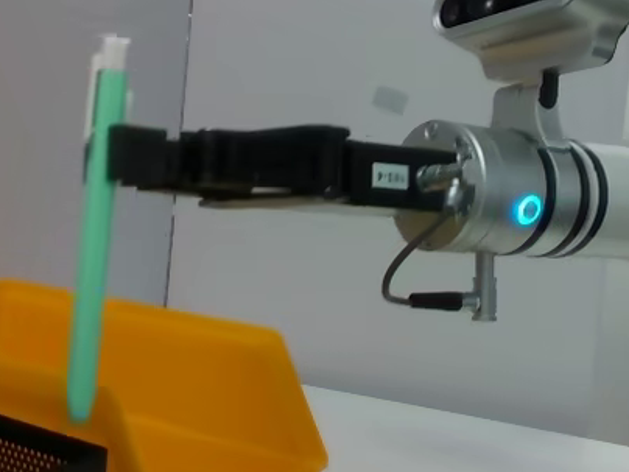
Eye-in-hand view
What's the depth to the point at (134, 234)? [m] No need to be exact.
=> Roughly 0.86 m.
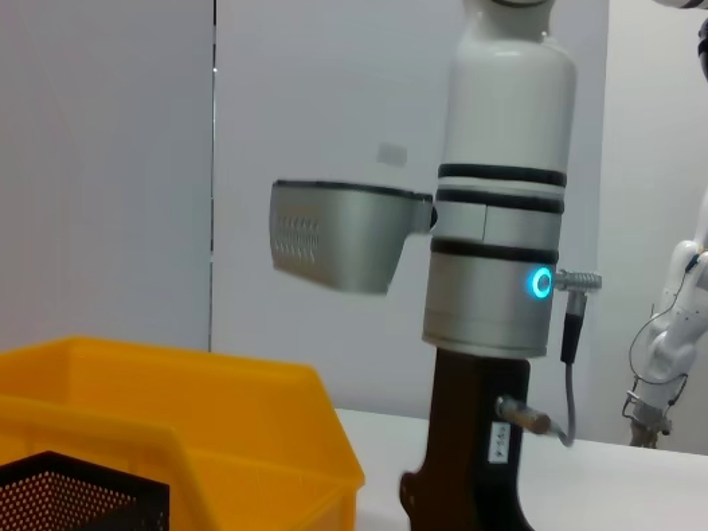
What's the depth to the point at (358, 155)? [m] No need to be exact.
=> Roughly 0.85 m.
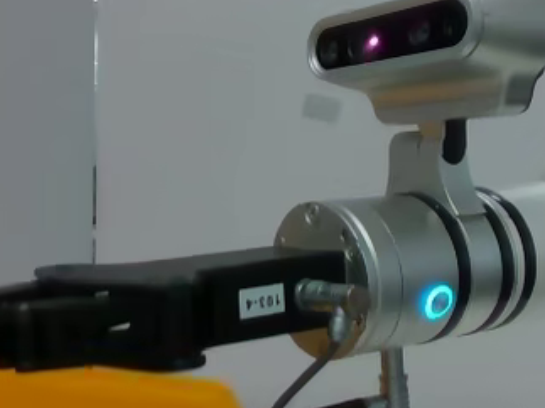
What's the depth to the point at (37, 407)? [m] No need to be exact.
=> Roughly 0.51 m.
